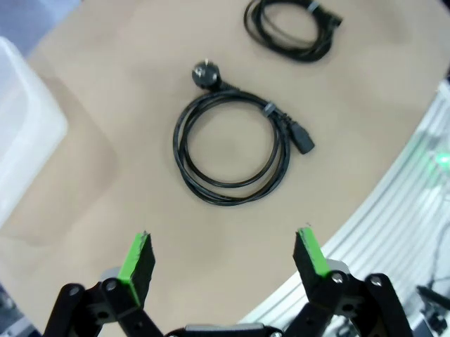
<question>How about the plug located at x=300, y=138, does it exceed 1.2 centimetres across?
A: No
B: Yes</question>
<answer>B: Yes</answer>
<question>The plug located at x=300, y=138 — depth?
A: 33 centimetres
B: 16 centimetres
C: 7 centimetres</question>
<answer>A: 33 centimetres</answer>
